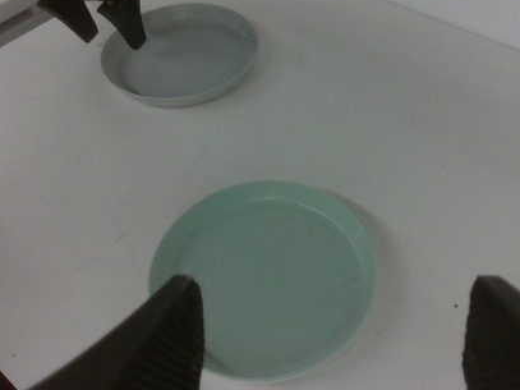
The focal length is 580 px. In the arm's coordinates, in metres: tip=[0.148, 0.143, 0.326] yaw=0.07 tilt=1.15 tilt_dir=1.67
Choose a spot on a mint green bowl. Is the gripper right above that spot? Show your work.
Mint green bowl: at (270, 242)
Where the gripper would land: below the image
Error right in the image ≈ -0.060 m
Error up in the image ≈ 0.252 m
Image right, in the arm's axes = (cos(yaw), sin(yaw)) = (cos(0.07), sin(0.07)) = (0.998, 0.070)
Image up, in the arm's axes = (-sin(yaw), cos(yaw)) = (-0.070, 0.998)
Move = error right * image right + error up * image up = -0.060 * (0.998, 0.070) + 0.252 * (-0.070, 0.998) = (-0.078, 0.247) m
Target = tip + move = (0.148, 0.143) + (-0.078, 0.247) = (0.070, 0.390) m
Distance to move = sqrt((-0.078)^2 + 0.247^2) = 0.259 m
Lined up (within 0.02 m)? 0.259 >= 0.02, so no
